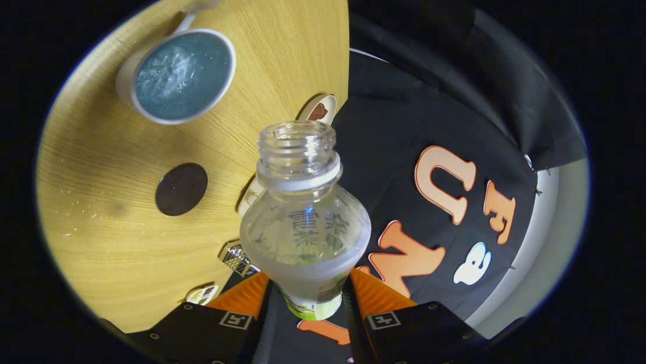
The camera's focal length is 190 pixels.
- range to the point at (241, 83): 22.1 centimetres.
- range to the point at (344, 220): 8.2 centimetres.
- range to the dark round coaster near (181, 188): 23.1 centimetres.
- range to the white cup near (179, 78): 11.4 centimetres.
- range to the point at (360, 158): 70.0 centimetres.
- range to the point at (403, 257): 59.2 centimetres.
